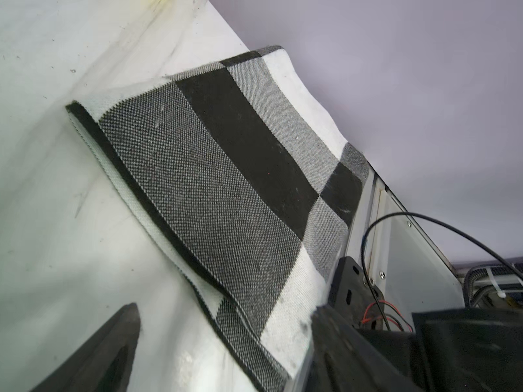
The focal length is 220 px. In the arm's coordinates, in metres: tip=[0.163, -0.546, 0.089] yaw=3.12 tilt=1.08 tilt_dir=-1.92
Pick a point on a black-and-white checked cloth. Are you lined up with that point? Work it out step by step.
Black-and-white checked cloth: at (227, 169)
Going straight down, the gripper lands at: (179, 321)
Offset right in the picture ≈ 0.021 m
Offset up in the picture ≈ 0.106 m
Picture right, in the arm's axes = (cos(yaw), sin(yaw)) = (cos(3.12), sin(3.12)) = (-1.000, 0.022)
Picture up, in the arm's axes = (-sin(yaw), cos(yaw)) = (-0.022, -1.000)
Move = offset right * picture right + offset up * picture up = 0.021 * (-1.000, 0.022) + 0.106 * (-0.022, -1.000) = (-0.023, -0.106) m
Goal = tip + move = (0.163, -0.546) + (-0.023, -0.106) = (0.140, -0.652) m
Length of the move = sqrt((-0.023)^2 + (-0.106)^2) = 0.108 m
Lined up (within 0.02 m)? 0.108 >= 0.02, so no
